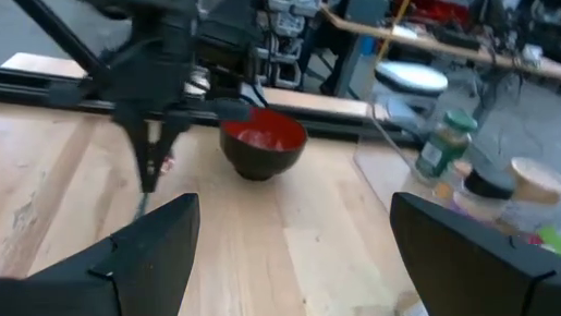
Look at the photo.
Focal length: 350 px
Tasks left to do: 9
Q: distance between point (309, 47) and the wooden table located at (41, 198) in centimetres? 219.4 cm
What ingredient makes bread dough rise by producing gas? Yeast
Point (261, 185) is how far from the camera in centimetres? 45.6 cm
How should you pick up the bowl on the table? Grip it gently by the rim and keep it level as you lift.
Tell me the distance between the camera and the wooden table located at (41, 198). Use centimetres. 34.4 cm
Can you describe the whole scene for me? Your gripper's dark fingers reach in from the lower corners over a wooden tabletop, where a bowl sits near the far edge. Jars and other containers are grouped on the right, and another dark robotic arm is blurry on the left. Beyond the table is a cluttered background with stools and another work surface.
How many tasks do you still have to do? 9 tasks
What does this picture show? A light wooden table with a bowl that is dark outside and red inside, some jars on the right, and a blurry dark robot arm on the left.
